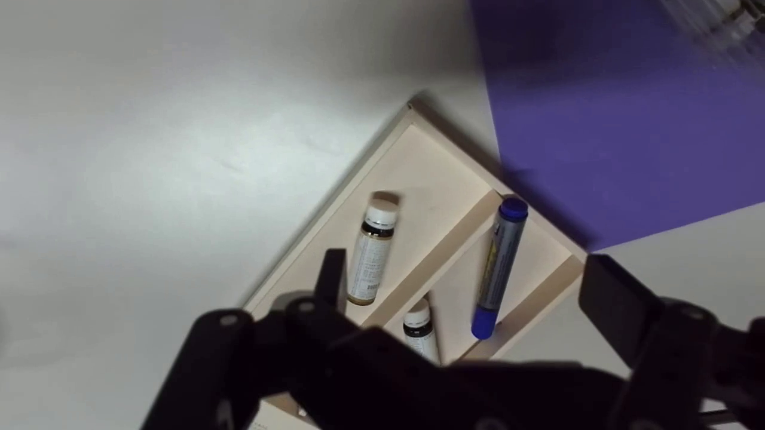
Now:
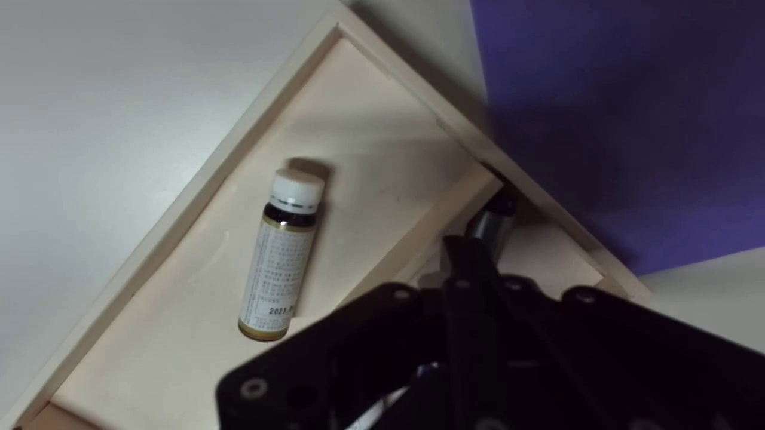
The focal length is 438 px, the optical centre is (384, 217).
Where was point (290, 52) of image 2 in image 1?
[375, 129]
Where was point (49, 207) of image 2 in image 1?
[222, 229]
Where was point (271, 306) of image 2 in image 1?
[368, 284]
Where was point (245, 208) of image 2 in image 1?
[345, 220]
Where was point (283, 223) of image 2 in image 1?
[375, 235]
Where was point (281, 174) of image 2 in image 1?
[372, 205]
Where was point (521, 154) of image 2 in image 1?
[519, 182]
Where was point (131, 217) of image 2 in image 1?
[274, 232]
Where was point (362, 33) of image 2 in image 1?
[423, 124]
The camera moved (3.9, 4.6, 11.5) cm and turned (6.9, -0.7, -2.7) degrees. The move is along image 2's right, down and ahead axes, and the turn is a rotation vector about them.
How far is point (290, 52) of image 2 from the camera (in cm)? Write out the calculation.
In image 1: (375, 129)
Lens distortion: small
Corrected for the turn = (375, 129) rotated by (-6.9, 0.7, 2.7) degrees = (383, 183)
Shift in y = 183 - 52 = 131 px
Pixels from centre = 183 - 217 = -34 px
Depth = (focal length × move down - pixels from centre × move ahead) / shift = (438 × 4.6 - (-34) × 11.5) / 131 = (2014.8 - (-391)) / 131 = 2405.8 / 131 = 18.4 cm
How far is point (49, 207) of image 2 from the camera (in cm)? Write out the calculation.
In image 1: (222, 229)
Lens distortion: small
Corrected for the turn = (222, 229) rotated by (-6.9, 0.7, 2.7) degrees = (225, 274)
Shift in x = 225 - 49 = 176 px
Pixels from centre = 225 - 384 = -159 px
Depth = (focal length × move right - pixels from centre × move ahead) / shift = (438 × 3.9 - (-159) × 11.5) / 176 = (1708.2 - (-1828.5)) / 176 = 3536.7 / 176 = 20.1 cm
